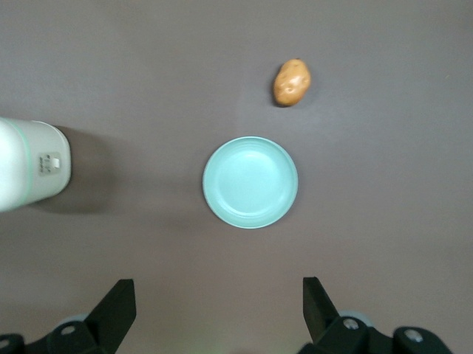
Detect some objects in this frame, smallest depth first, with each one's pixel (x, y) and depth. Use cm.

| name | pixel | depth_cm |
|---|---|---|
| brown potato | [293, 79] | 54.6 |
| turquoise plate | [249, 182] | 61.7 |

